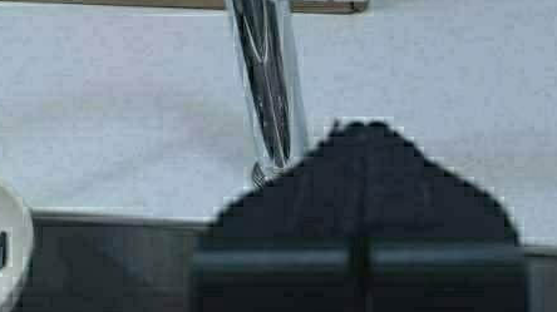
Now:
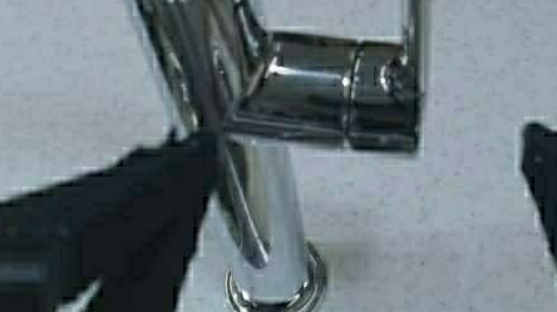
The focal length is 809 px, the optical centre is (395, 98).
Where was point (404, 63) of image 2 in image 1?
out of view
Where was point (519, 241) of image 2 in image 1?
[449, 146]
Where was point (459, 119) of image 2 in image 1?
[408, 84]
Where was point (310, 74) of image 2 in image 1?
out of view
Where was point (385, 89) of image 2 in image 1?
out of view
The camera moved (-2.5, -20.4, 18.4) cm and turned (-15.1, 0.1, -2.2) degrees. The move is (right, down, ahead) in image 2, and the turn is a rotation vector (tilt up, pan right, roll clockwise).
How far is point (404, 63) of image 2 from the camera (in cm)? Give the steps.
Same point in image 1: out of view, so can't triangulate
Estimated depth ≈ 25.1 cm
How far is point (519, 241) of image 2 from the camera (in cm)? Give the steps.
Same point in image 1: (449, 146)
Lens distortion: small
With the camera's turn undone = (449, 146) rotated by (15.1, -0.1, 2.2) degrees = (451, -67)
Disparity in y = -67 - 241 = -308 px
Pixels from centre = -67 - 98 = -165 px
Depth = (focal length * move down - pixels from centre * move ahead) / disparity = (809 * (-20.4) - (-165) * 18.4) / (-308) = (-16503.6 - (-3036)) / (-308) = -13467.6 / (-308) = 43.7 cm
